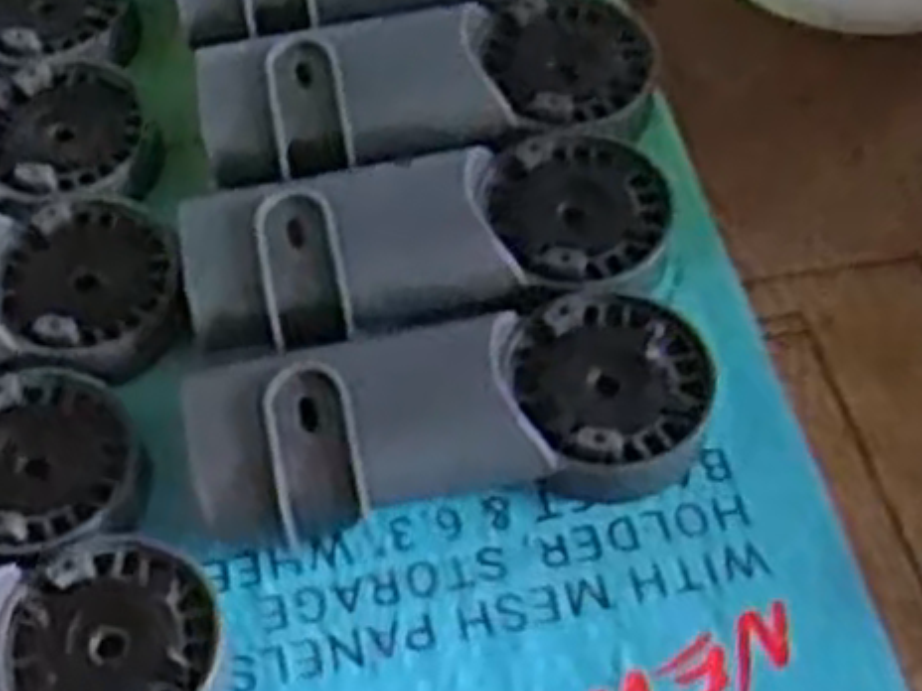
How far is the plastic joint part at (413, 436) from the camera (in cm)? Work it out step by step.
Endpoints: (183, 456), (716, 382)
True size ≈ 16.7 cm
Size in the image = √((716 − 183)² + (456 − 382)²) = 538 px
Focal length ≈ 1460 px
Distance from the camera = focal length × true size / size in the image = 1460 × 16.7 / 538 = 45.3 cm
